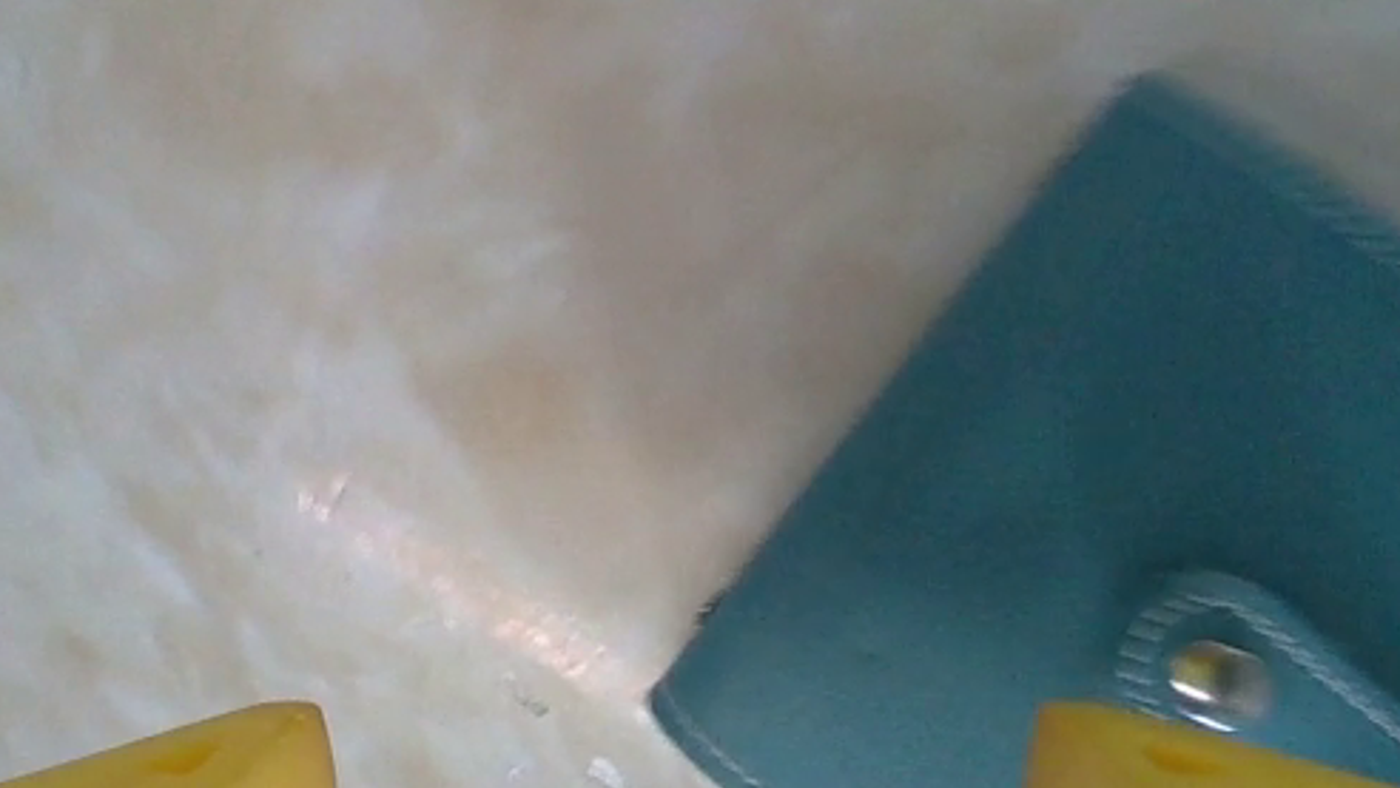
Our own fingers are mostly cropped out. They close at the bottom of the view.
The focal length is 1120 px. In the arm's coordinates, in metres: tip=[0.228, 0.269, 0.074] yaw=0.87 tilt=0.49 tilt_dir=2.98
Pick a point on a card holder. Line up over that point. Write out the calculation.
Card holder: at (1188, 470)
Going straight down, the gripper lands at: (793, 593)
Error right in the image ≈ 0.048 m
Error up in the image ≈ 0.019 m
Image right, in the arm's axes = (cos(yaw), sin(yaw)) = (cos(0.87), sin(0.87)) = (0.645, 0.764)
Image up, in the arm's axes = (-sin(yaw), cos(yaw)) = (-0.764, 0.645)
Move = error right · image right + error up · image up = 0.048 · (0.645, 0.764) + 0.019 · (-0.764, 0.645) = (0.016, 0.049) m
Target = tip + move = (0.228, 0.269) + (0.016, 0.049) = (0.244, 0.318) m
Distance to move = √(0.016² + 0.049²) = 0.052 m
Already lined up (within 0.02 m)? 0.052 ≥ 0.02, so no
